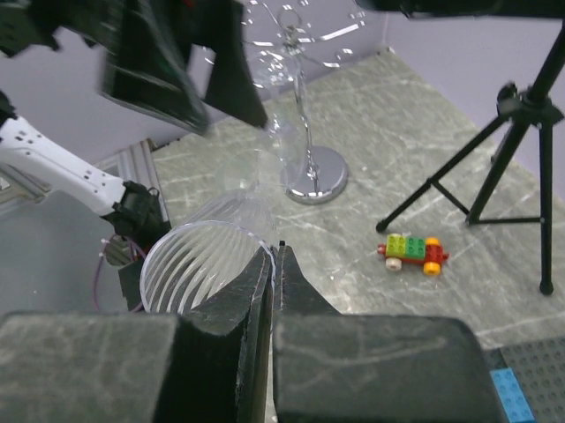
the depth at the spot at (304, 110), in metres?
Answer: 0.572 m.
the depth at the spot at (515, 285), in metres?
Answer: 0.575 m.
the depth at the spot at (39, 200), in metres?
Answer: 0.861 m.
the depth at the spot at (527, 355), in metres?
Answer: 0.504 m.
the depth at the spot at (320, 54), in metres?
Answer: 0.934 m.
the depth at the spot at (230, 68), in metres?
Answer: 0.322 m.
